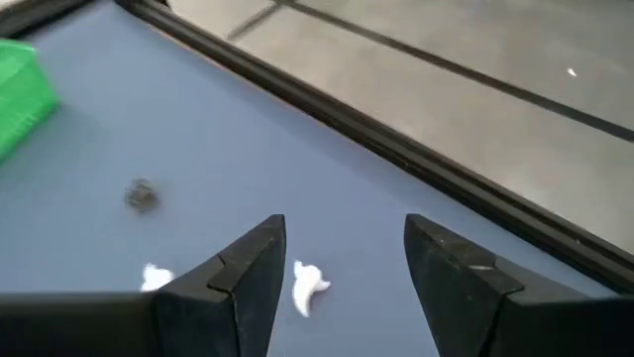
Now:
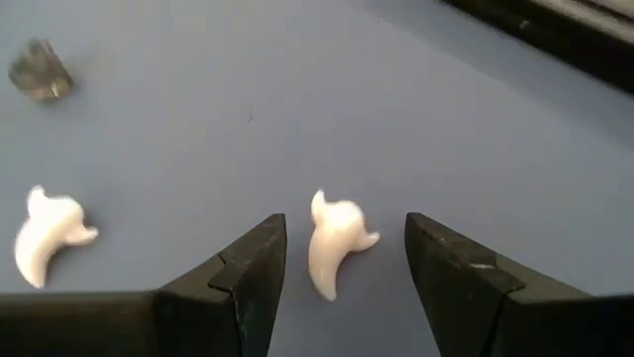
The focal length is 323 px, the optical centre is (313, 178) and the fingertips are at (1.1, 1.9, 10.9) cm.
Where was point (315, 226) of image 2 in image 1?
[295, 279]
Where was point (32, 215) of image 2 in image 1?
[149, 280]
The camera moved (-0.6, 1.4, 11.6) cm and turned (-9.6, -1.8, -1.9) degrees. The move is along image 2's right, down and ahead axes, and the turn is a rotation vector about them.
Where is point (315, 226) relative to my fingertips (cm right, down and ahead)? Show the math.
In image 1: (295, 279)
Lens distortion: small, but the shift is too small to rely on once the turn is undone
Estimated depth ≈ 11.6 cm
Right of the camera = (x - centre x) * depth / focal length = (315 - 313) * 11.6 / 323 = 0.1 cm
Down from the camera = (y - centre y) * depth / focal length = (226 - 178) * 11.6 / 323 = 1.7 cm
From the fingertips = (right, down, depth) - fingertips = (0.1, 1.7, 11.6) - (1.1, 1.9, 10.9) = (-1.0, -0.2, 0.7) cm
Between the fingers? maybe
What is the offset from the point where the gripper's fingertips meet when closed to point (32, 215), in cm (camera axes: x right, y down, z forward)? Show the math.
In image 1: (149, 280)
Lens distortion: small
Corrected for the turn = (149, 280) rotated by (9.6, 1.8, 1.9) degrees = (165, 217)
Shift in x = 165 - 32 = 133 px
Pixels from centre = 165 - 313 = -148 px
Depth = (focal length * move right - pixels from centre * move ahead) / shift = (323 * (-0.6) - (-148) * 11.6) / 133 = (-193.8 - (-1716.8)) / 133 = 1523 / 133 = 11.5 cm
Right of the camera = (x - centre x) * depth / focal length = (32 - 313) * 11.5 / 323 = -10.0 cm
Down from the camera = (y - centre y) * depth / focal length = (215 - 178) * 11.5 / 323 = 1.3 cm
From the fingertips = (right, down, depth) - fingertips = (-10.0, 1.3, 11.5) - (1.1, 1.9, 10.9) = (-11.1, -0.6, 0.6) cm
Between the fingers? no
